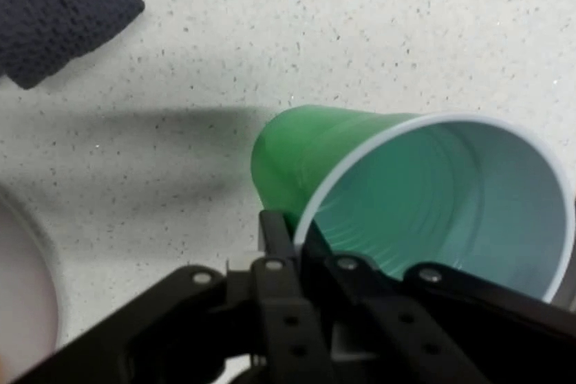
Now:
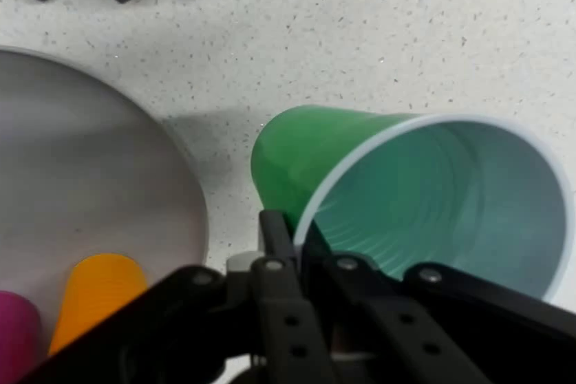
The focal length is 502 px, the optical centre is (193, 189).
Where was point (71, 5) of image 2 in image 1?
out of view
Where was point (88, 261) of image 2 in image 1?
out of view
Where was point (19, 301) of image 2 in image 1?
out of view
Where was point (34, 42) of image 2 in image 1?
out of view
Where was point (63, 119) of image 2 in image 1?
out of view
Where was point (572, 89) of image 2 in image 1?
hidden
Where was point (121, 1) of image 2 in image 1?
out of view
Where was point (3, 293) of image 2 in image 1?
out of view
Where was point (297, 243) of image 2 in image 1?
on the gripper
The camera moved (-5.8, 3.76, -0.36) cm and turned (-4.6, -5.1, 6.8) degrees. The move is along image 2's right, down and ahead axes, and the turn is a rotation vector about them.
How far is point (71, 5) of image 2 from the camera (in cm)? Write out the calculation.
Same point in image 1: out of view, so can't triangulate
Estimated depth: about 27.9 cm
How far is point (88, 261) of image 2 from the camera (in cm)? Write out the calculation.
Same point in image 1: out of view, so can't triangulate
Estimated depth: about 35.3 cm
